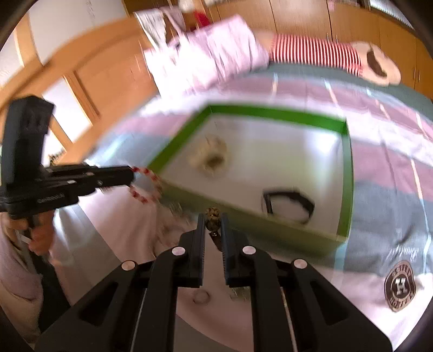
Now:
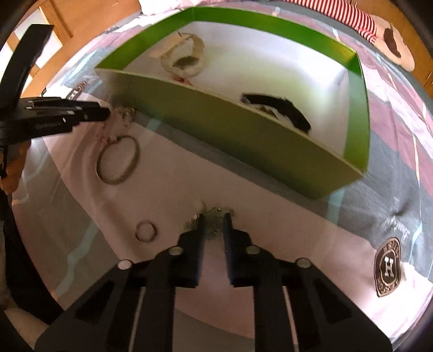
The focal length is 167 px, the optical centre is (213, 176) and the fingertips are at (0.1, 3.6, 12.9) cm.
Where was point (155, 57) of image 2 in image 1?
[191, 162]
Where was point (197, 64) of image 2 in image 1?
[223, 163]
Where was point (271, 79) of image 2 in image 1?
[282, 168]
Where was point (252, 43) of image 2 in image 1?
[263, 132]
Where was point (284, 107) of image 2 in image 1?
[293, 195]
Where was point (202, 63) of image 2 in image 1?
[227, 162]
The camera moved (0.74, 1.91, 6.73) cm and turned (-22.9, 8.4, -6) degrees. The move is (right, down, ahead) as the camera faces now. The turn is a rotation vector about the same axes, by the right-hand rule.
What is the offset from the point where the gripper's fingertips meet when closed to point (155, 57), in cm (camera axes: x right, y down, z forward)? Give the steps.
Match in image 1: (191, 162)
Lens distortion: too large to triangulate
Estimated depth ≈ 14.1 cm
Right of the camera ≈ -6.4 cm
Down from the camera ≈ -13.1 cm
From the fingertips = (right, down, depth) − fingertips = (-6.4, -13.1, 14.1) − (0.1, 3.6, 12.9) = (-6.5, -16.7, 1.2) cm
Between the fingers? no
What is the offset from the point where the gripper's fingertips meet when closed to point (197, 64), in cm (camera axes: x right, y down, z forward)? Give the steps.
Match in image 1: (223, 163)
Lens distortion: too large to triangulate
Estimated depth ≈ 18.1 cm
Right of the camera ≈ -2.1 cm
Down from the camera ≈ -14.7 cm
From the fingertips = (right, down, depth) − fingertips = (-2.1, -14.7, 18.1) − (0.1, 3.6, 12.9) = (-2.2, -18.3, 5.2) cm
Between the fingers? no
